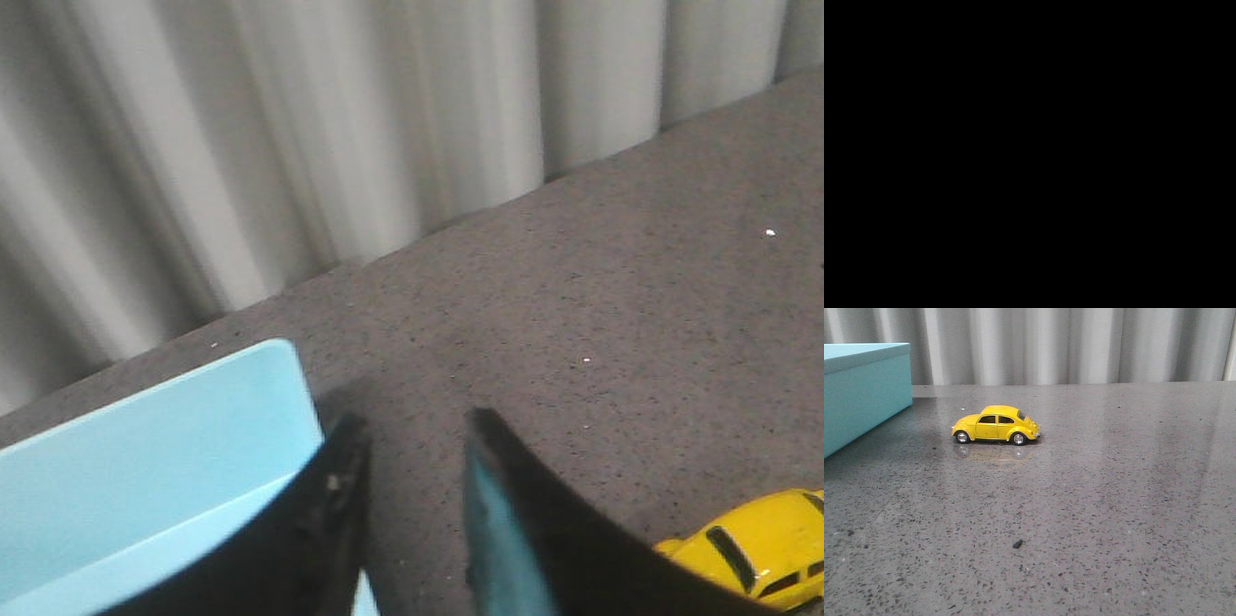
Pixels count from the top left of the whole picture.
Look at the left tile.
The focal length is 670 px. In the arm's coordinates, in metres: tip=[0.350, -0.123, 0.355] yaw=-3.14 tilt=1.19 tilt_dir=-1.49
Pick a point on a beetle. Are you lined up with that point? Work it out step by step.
Beetle: pixel (773, 547)
Where the gripper would land if it went straight down: (409, 491)
Error right in the image ≈ 0.131 m
Error up in the image ≈ 0.082 m, after correcting for the viewing angle (in raw pixels, the point is below the landing spot)
Image right, in the arm's axes = (cos(yaw), sin(yaw)) = (cos(-3.14), sin(-3.14)) = (-1.000, -0.002)
Image up, in the arm's axes = (-sin(yaw), cos(yaw)) = (0.002, -1.000)
Move = error right × image right + error up × image up = 0.131 × (-1.000, -0.002) + 0.082 × (0.002, -1.000) = (-0.131, -0.082) m
Target = tip + move = (0.350, -0.123) + (-0.131, -0.082) = (0.219, -0.205) m
Distance to move = √((-0.131)² + (-0.082)²) = 0.155 m
Lined up (within 0.02 m)? 0.155 ≥ 0.02, so no
